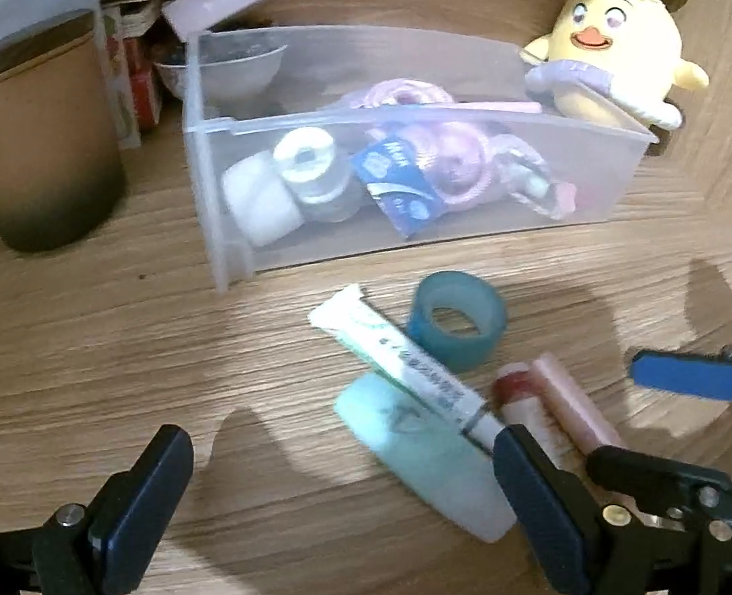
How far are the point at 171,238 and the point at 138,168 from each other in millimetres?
86

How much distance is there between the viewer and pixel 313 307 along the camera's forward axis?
0.171 meters

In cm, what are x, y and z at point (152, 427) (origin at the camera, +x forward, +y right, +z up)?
(12.6, -7.5, -4.5)

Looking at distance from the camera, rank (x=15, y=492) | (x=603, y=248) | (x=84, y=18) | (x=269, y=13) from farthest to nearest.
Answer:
(x=269, y=13)
(x=603, y=248)
(x=84, y=18)
(x=15, y=492)

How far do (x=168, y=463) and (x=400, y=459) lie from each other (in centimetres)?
6.7

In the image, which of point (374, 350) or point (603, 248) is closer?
point (374, 350)

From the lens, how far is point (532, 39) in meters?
0.390

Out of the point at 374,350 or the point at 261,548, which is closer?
the point at 261,548

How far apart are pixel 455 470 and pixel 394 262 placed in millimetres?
106

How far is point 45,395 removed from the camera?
0.124 meters

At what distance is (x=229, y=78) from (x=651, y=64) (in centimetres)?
37.2

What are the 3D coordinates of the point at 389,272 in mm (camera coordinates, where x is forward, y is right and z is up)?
(191, 11, 11)

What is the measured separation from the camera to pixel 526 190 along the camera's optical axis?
197 millimetres

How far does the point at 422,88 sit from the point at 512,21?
244 millimetres

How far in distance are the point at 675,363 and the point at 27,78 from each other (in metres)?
0.298

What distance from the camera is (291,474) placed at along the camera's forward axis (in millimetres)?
123

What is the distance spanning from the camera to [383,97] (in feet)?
0.804

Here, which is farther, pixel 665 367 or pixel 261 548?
pixel 665 367

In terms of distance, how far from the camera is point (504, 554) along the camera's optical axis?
11.0cm

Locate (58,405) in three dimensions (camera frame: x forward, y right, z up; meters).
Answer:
(0.123, -0.119, -0.041)

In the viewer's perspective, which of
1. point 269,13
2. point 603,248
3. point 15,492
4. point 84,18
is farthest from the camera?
point 269,13

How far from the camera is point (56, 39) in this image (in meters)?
0.111

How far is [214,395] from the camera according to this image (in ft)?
0.455
